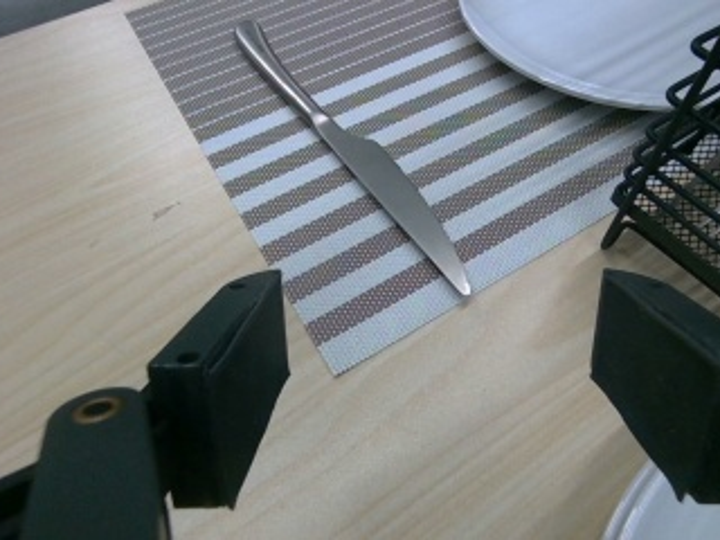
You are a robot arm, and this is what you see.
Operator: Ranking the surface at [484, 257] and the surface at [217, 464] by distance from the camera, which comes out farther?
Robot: surface at [484, 257]
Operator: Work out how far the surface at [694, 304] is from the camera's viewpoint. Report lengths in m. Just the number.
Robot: 0.080
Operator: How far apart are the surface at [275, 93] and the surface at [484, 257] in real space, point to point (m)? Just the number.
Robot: 0.155
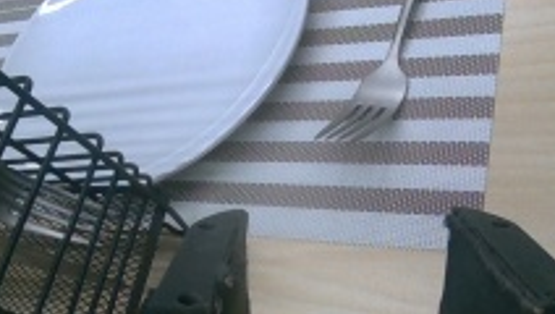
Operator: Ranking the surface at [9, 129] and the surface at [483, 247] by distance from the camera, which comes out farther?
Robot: surface at [9, 129]
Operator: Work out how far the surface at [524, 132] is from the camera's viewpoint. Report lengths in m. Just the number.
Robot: 0.226
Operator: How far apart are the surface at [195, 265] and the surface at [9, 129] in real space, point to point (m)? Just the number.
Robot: 0.117
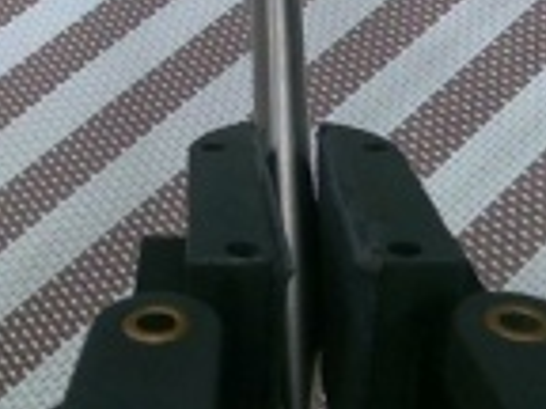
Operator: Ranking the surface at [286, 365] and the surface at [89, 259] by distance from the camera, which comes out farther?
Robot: surface at [89, 259]
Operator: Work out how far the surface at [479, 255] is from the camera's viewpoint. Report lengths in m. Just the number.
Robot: 0.146
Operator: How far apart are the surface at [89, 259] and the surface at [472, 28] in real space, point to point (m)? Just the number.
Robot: 0.089
